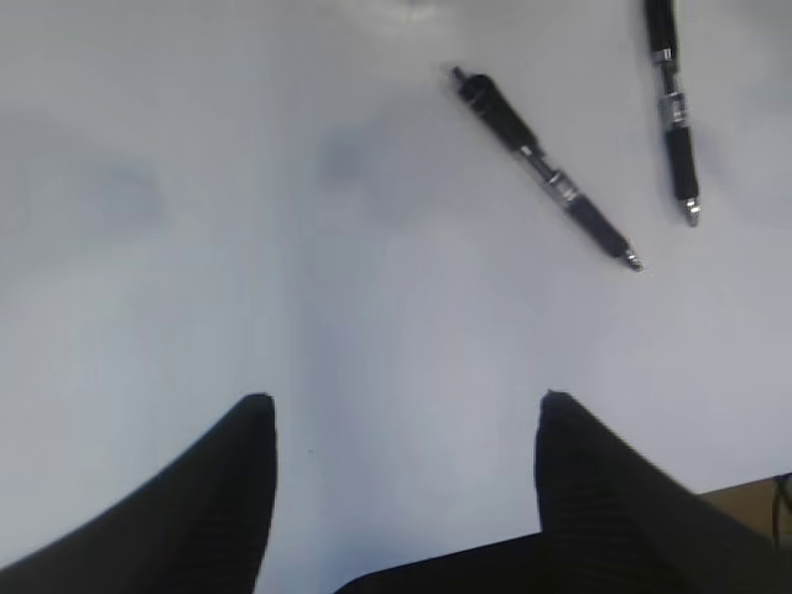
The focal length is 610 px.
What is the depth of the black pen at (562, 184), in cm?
32.4
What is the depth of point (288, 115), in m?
0.28
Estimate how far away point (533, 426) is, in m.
0.32
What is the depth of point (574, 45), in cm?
31.8
